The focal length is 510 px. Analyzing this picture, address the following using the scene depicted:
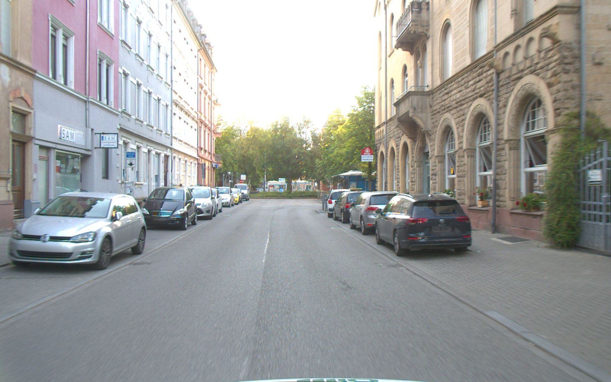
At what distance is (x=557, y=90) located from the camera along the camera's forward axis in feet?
40.3

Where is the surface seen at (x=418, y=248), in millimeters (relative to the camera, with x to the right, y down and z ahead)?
(2514, 1336, 11997)

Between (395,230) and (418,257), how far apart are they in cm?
105

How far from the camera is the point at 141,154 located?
1228 inches

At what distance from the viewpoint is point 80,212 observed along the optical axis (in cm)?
1227

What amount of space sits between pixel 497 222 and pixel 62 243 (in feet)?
39.0

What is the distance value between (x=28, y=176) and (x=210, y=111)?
47.2 m

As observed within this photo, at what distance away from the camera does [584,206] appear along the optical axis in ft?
38.4

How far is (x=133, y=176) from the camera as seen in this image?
96.0ft

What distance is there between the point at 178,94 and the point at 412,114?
82.4 feet

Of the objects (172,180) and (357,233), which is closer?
(357,233)

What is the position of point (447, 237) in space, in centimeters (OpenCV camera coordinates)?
(315, 108, 1180)

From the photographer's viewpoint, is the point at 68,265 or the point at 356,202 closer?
the point at 68,265

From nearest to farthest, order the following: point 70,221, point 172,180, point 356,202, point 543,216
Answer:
point 70,221 → point 543,216 → point 356,202 → point 172,180

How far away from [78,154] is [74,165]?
60 centimetres

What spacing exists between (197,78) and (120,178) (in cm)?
2831

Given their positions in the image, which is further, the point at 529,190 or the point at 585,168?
the point at 529,190

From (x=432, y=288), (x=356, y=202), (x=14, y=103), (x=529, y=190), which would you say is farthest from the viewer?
(x=356, y=202)

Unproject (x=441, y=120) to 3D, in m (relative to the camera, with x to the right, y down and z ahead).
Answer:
(5.37, -2.65, 21.03)

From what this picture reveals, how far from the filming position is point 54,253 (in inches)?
374

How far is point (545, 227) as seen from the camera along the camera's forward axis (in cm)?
1226

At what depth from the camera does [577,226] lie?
1167 centimetres

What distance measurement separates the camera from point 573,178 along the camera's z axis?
1158cm
